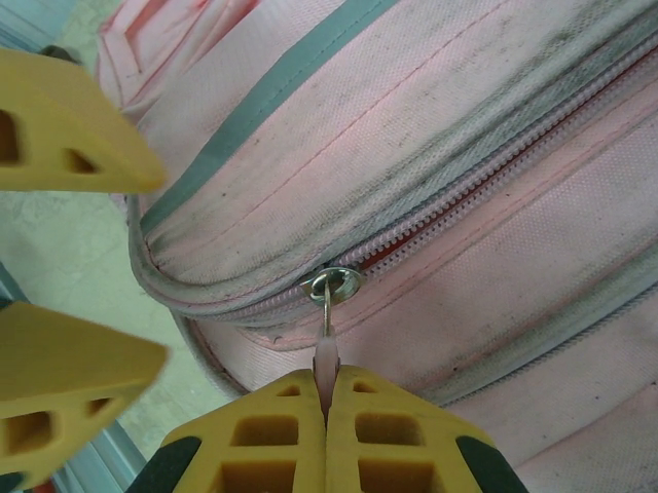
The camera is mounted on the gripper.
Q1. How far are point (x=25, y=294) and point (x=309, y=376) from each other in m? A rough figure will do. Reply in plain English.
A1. About 0.48 meters.

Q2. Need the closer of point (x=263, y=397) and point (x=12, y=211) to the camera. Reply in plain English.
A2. Should be point (x=263, y=397).

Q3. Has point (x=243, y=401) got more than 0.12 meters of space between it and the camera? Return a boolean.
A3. false

